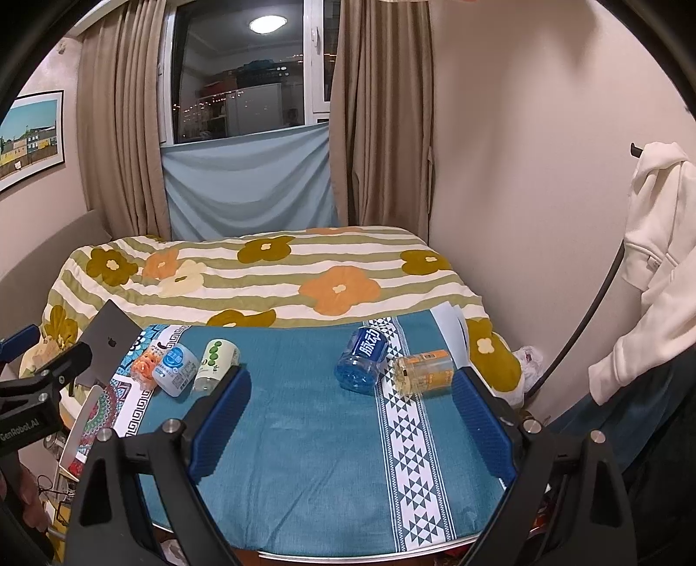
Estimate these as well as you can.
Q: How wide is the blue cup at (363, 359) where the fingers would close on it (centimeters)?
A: ~6.5 centimeters.
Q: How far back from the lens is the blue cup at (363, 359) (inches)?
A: ~14.7 inches.
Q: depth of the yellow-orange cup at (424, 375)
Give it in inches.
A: ~14.1 inches.
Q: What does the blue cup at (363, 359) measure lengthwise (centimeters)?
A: ~10.4 centimeters.
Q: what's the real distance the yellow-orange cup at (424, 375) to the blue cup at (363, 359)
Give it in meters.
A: ~0.090 meters.
